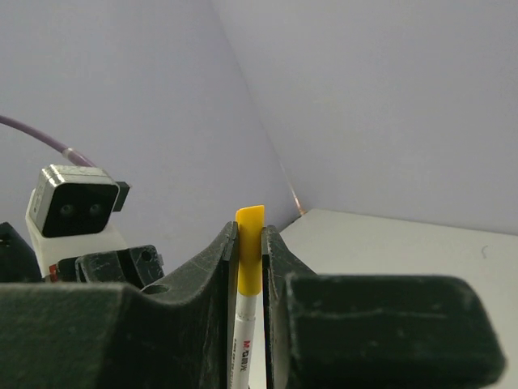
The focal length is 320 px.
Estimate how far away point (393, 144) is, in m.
0.63
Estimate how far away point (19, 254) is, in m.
0.23
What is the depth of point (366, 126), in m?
0.66
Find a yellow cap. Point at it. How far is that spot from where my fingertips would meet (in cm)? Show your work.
Where the fingertips would meet: pixel (258, 228), depth ≈ 14.9 cm
Yellow cap: pixel (248, 218), depth ≈ 14.5 cm
Ahead = object depth - fingertip depth = 14.5 - 14.9 = -0.4 cm
Right of the fingertips ≈ -0.4 cm
Down from the fingertips ≈ -0.5 cm
Straight-line distance = √(ahead² + right² + down²) = √((-0.4)² + (-0.4)² + (-0.5)²) = 0.8 cm
